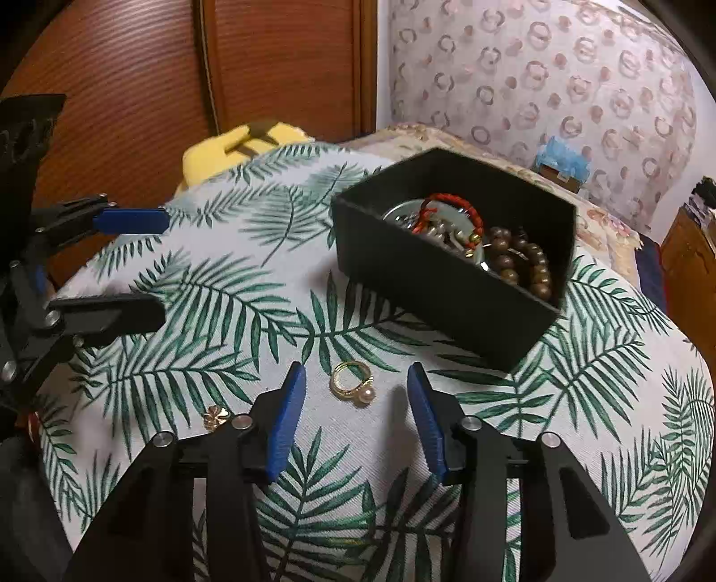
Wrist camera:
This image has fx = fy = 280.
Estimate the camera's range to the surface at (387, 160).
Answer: I'd estimate 30.5 cm.
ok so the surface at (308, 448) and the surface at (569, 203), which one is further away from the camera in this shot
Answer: The surface at (569, 203) is the more distant one.
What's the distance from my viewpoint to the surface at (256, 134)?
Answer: Roughly 56.7 cm from the viewpoint.
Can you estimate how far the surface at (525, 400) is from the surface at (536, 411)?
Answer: That's roughly 1.0 cm.
